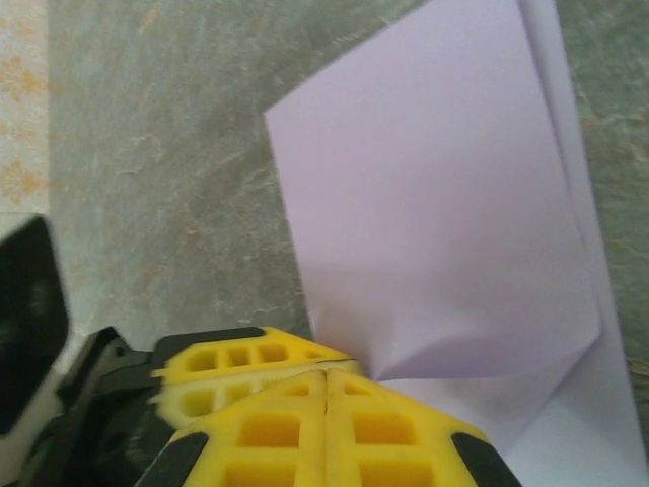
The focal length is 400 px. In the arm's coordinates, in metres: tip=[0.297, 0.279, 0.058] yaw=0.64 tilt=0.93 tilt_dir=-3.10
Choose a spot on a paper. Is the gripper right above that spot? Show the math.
Paper: pixel (442, 263)
Going straight down, the gripper lands at: (428, 356)
Offset right in the picture: about 0.005 m
Offset up in the picture: about 0.029 m
Picture right, in the arm's axes = (cos(yaw), sin(yaw)) = (cos(0.64), sin(0.64)) = (0.802, 0.597)
Picture up, in the arm's axes = (-sin(yaw), cos(yaw)) = (-0.597, 0.802)
Move = offset right * picture right + offset up * picture up = 0.005 * (0.802, 0.597) + 0.029 * (-0.597, 0.802) = (-0.013, 0.026) m
Goal = tip + move = (0.297, 0.279) + (-0.013, 0.026) = (0.284, 0.305) m
Length of the move = sqrt((-0.013)^2 + 0.026^2) = 0.029 m
Lined up (within 0.02 m)? 0.029 >= 0.02, so no
